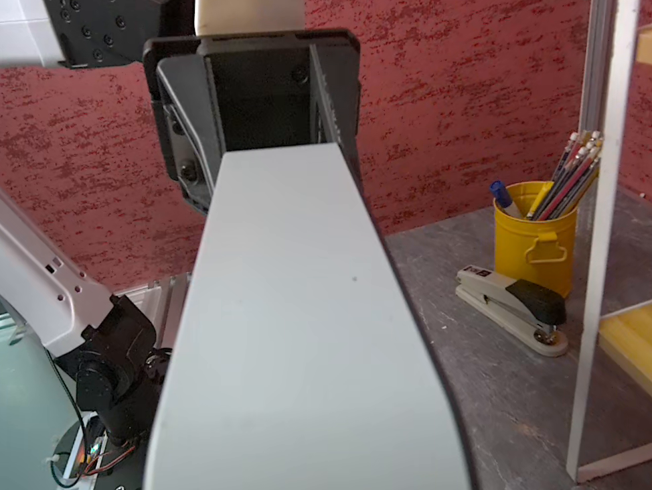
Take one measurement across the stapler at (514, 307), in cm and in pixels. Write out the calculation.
Physical span ≈ 6.4 cm
Opposite edges: (501, 326), (532, 283)
Apparent span = √((532 - 501)² + (326 - 283)²) = 53 px
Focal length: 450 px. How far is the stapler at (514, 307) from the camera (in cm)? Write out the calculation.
Depth = focal length × physical span / apparent span = 450 × 6.4 / 53 = 54.3 cm
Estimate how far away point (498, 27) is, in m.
0.688
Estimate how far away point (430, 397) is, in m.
0.063
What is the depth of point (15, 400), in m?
0.623
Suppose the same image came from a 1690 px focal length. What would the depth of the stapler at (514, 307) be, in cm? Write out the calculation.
Depth = focal length × physical span / apparent span = 1690 × 6.4 / 53 = 204.1 cm
